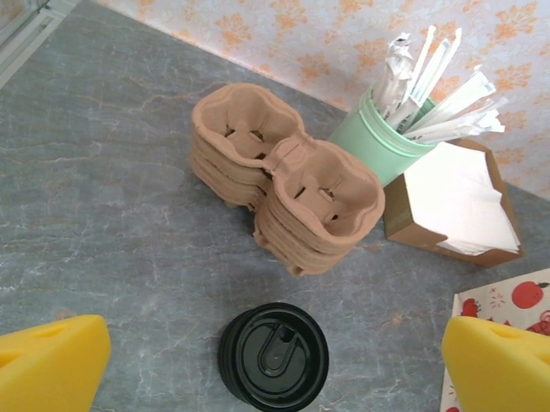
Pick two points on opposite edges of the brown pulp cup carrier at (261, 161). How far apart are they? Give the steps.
True span: about 20.7 cm
Edges: (195, 106), (356, 242)
Apparent span = sqrt((356 - 195)^2 + (242 - 106)^2) = 211 px
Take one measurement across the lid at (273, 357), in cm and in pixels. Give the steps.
True span: about 8.2 cm
Edges: (235, 357), (327, 357)
Apparent span = 327 - 235 = 92 px
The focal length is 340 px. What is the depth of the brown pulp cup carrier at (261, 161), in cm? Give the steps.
Depth = focal length * true span / apparent span = 340 * 20.7 / 211 = 33.4 cm
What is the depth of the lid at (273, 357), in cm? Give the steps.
Depth = focal length * true span / apparent span = 340 * 8.2 / 92 = 30.3 cm
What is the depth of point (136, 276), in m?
0.349
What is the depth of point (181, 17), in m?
0.527
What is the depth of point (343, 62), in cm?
55.0
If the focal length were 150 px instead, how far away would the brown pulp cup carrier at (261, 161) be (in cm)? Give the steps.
Depth = focal length * true span / apparent span = 150 * 20.7 / 211 = 14.7 cm
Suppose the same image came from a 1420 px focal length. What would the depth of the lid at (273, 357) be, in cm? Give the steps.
Depth = focal length * true span / apparent span = 1420 * 8.2 / 92 = 126.6 cm
